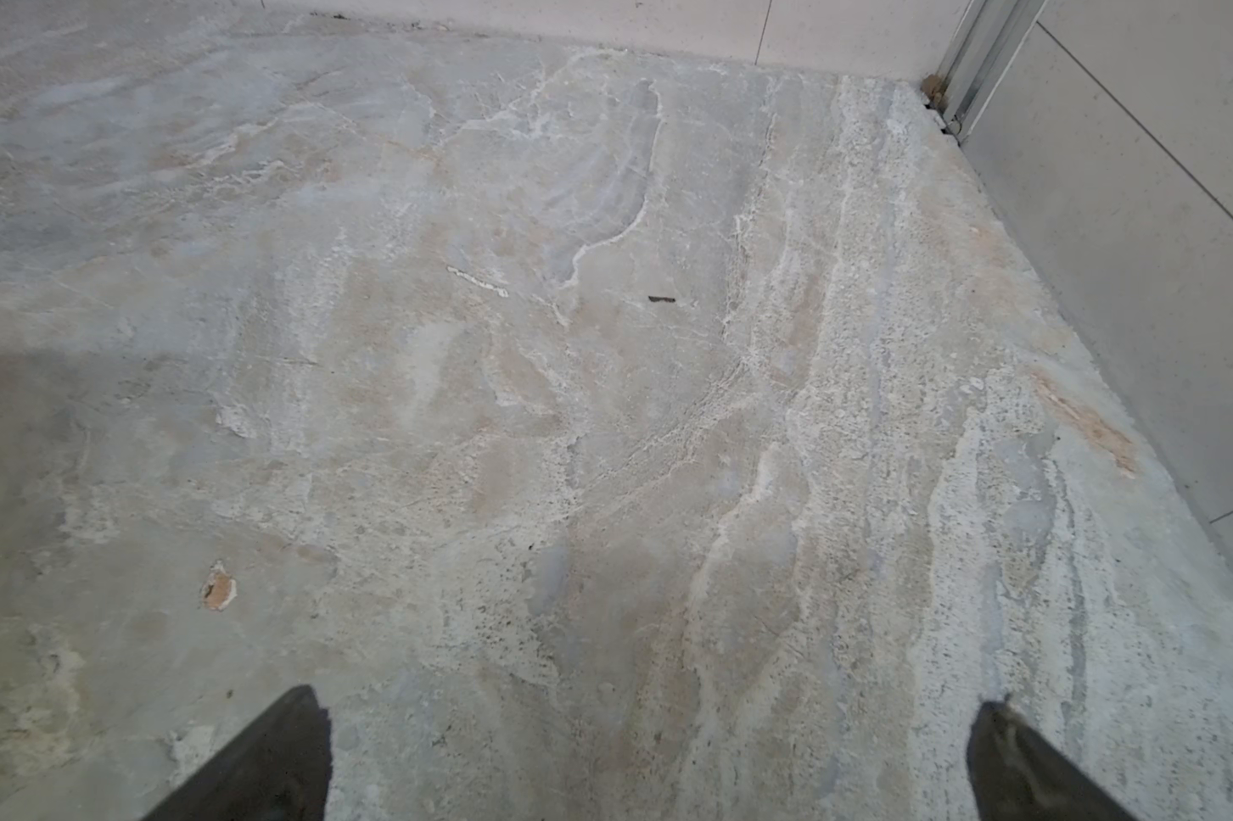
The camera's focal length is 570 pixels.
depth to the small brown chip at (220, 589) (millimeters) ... 155
